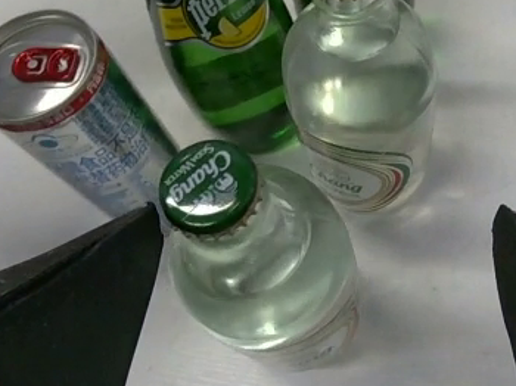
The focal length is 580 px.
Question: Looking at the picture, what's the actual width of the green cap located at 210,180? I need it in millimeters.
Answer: roughly 26 mm

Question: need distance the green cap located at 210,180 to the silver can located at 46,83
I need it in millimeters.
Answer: roughly 104 mm

